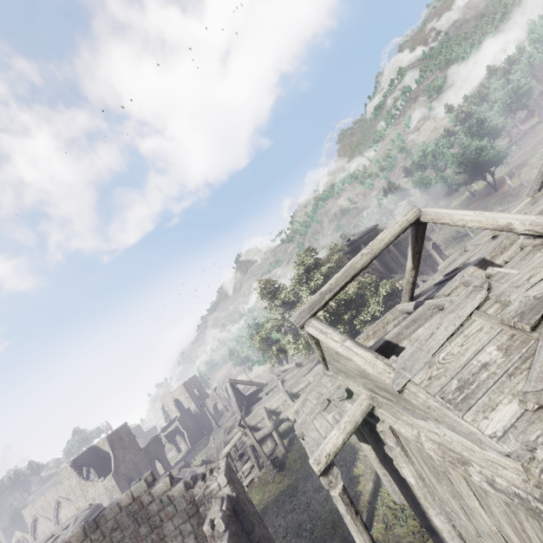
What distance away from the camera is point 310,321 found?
24.9 ft

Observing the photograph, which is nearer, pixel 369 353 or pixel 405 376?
pixel 405 376

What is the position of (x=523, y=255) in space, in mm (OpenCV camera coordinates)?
(5369, -334, 5889)

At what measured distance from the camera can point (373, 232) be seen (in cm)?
2769

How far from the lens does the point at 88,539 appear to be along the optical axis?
32.7 ft

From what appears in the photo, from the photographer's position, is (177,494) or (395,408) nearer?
(395,408)

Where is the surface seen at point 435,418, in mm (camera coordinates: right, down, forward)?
(2780, 2503, 4709)

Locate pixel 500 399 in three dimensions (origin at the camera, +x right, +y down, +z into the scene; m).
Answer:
(3.29, 1.84, 3.98)

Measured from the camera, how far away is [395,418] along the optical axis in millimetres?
6499

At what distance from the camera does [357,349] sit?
239 inches

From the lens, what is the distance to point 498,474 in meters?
3.72

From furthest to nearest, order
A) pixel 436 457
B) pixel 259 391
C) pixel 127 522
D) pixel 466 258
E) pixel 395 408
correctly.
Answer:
pixel 259 391 → pixel 466 258 → pixel 127 522 → pixel 395 408 → pixel 436 457

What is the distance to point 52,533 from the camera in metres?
26.9

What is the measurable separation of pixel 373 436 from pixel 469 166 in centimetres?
5970

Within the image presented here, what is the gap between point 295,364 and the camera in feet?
101

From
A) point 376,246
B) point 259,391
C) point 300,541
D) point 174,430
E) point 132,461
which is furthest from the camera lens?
point 174,430

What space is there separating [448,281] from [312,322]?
7302 mm

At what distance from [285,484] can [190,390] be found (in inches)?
1739

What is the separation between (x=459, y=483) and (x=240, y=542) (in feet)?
26.9

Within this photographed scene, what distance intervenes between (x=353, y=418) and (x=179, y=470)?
93.8 ft

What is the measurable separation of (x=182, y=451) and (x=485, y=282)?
5862 centimetres

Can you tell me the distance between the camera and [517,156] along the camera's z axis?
2388 inches

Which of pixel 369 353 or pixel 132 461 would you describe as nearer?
pixel 369 353
